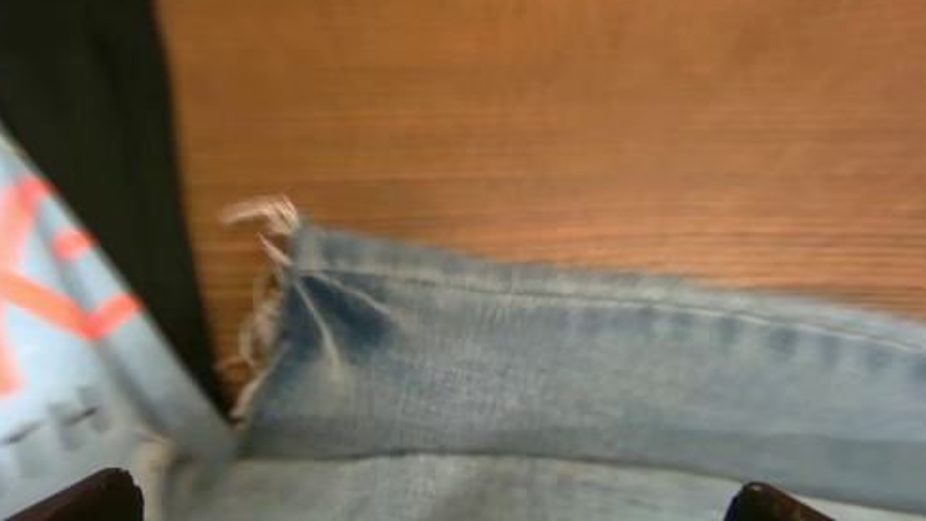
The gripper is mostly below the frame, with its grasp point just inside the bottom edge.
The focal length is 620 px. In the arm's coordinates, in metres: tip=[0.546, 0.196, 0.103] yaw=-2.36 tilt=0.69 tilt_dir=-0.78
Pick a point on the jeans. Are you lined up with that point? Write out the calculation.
Jeans: at (518, 419)
Where the gripper would land if lowered straight down: (437, 470)
Gap right in the image: about 0.026 m
Gap up in the image: about 0.016 m
Image right, in the arm's axes = (cos(yaw), sin(yaw)) = (cos(-2.36), sin(-2.36)) = (-0.710, -0.704)
Image up, in the arm's axes = (-sin(yaw), cos(yaw)) = (0.704, -0.710)
Move = gap right * image right + gap up * image up = 0.026 * (-0.710, -0.704) + 0.016 * (0.704, -0.710) = (-0.007, -0.030) m
Goal = tip + move = (0.546, 0.196) + (-0.007, -0.030) = (0.539, 0.166) m
Distance to move = sqrt((-0.007)^2 + (-0.030)^2) = 0.031 m
Lined up (within 0.02 m)? 0.031 >= 0.02, so no
